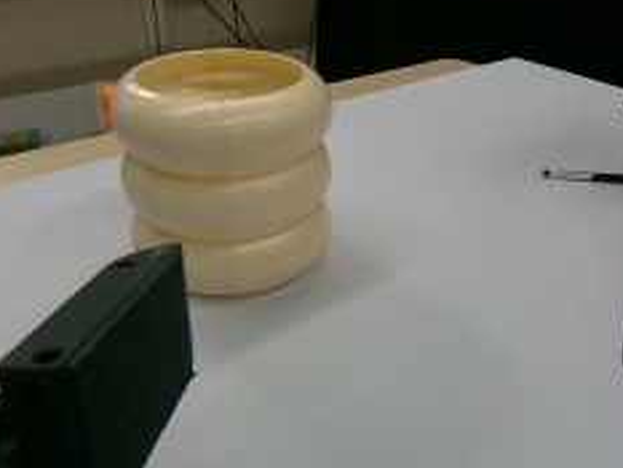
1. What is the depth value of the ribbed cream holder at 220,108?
I'd estimate 24 centimeters.
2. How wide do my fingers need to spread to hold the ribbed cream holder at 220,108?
Somewhere near 10 centimeters.
